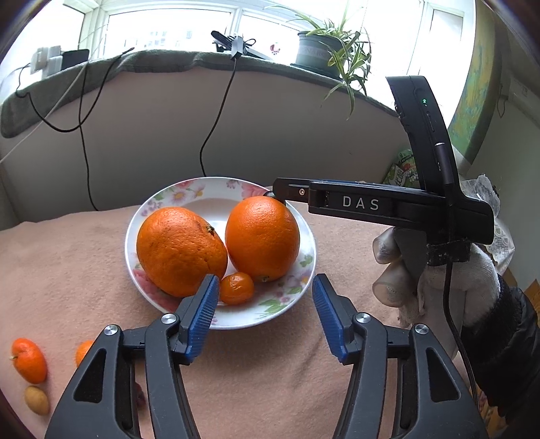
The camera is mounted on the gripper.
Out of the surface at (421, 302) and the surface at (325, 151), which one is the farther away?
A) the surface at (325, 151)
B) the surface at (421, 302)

A

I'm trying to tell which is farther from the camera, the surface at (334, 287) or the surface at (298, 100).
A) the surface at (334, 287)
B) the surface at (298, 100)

B

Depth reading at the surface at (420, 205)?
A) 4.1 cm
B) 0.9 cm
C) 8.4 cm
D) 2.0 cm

C

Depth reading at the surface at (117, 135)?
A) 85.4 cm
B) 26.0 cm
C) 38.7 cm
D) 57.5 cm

B

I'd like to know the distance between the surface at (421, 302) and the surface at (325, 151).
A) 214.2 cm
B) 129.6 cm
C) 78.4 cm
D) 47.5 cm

D

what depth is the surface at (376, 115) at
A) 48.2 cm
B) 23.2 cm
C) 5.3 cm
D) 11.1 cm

A

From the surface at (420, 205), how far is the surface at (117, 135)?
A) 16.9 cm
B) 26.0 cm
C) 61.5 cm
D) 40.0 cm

D

